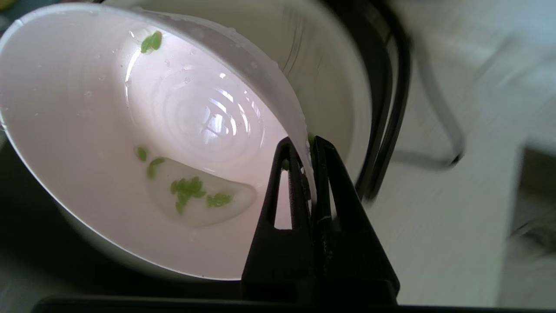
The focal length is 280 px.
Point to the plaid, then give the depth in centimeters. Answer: No plaid in view.
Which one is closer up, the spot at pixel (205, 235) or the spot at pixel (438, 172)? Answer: The spot at pixel (205, 235).
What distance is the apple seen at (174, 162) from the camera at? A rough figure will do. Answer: Not visible.
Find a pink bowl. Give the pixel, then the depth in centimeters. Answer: (130, 144), 15 centimeters
